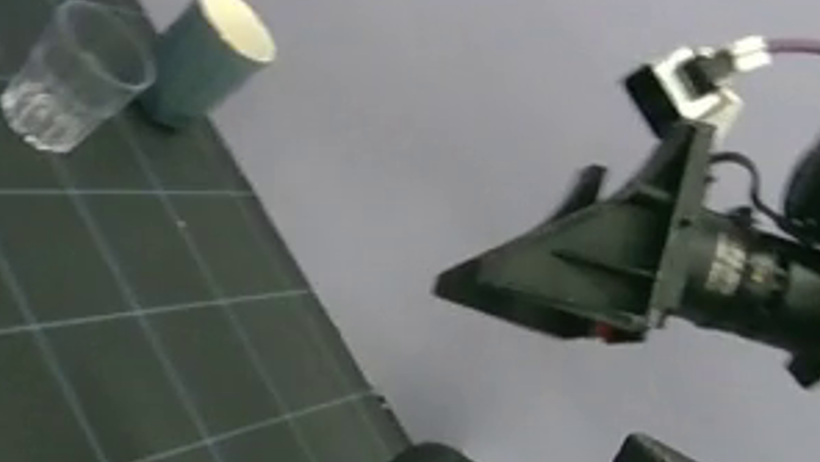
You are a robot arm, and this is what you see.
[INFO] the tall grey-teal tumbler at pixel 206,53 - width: 0.078 meters
